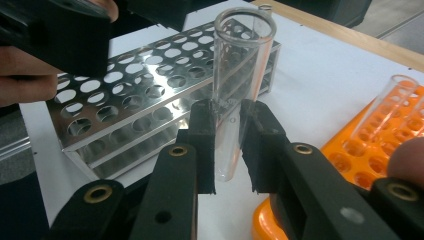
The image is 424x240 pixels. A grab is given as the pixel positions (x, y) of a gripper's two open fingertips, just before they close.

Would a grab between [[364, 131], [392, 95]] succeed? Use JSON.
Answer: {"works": true}

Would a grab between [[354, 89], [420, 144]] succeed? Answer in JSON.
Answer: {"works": true}

